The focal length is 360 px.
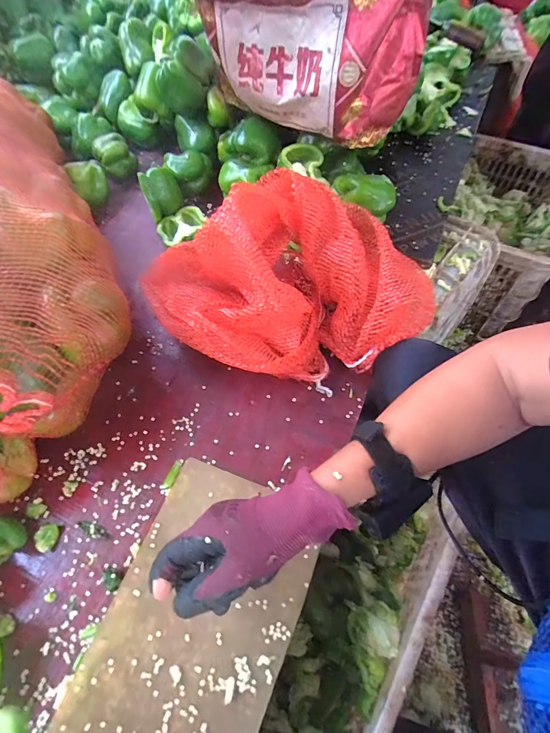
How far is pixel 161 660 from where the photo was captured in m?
0.350

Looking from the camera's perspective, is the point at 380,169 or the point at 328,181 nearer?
the point at 328,181

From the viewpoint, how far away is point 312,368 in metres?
0.469

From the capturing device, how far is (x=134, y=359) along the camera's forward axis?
527mm

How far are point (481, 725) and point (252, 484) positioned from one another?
55.6 centimetres

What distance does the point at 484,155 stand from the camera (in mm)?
915

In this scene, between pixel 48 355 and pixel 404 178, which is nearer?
pixel 48 355

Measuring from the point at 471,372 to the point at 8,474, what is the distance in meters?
0.506

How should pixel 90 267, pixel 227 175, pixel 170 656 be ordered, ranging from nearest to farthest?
pixel 170 656, pixel 90 267, pixel 227 175

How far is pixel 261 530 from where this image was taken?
283 millimetres

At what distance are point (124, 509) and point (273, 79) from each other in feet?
2.023

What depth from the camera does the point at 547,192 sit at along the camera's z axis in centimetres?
87.2

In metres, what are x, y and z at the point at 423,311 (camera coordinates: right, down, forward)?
(0.177, -0.065, 0.426)

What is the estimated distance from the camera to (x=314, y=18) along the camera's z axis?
1.504 feet

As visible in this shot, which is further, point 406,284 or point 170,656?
point 406,284

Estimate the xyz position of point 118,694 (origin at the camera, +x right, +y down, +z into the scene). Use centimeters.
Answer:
(-14.9, 31.2, 34.0)

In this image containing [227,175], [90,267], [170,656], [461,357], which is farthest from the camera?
[227,175]

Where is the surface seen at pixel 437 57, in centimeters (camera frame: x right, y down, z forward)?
(36.4, -69.3, 80.0)

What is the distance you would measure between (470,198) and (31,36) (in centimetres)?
102.0

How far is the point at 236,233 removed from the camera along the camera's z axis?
1.259 feet

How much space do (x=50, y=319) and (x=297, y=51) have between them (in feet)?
1.573

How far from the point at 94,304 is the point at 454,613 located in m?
0.752

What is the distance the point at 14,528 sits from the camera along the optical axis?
404mm
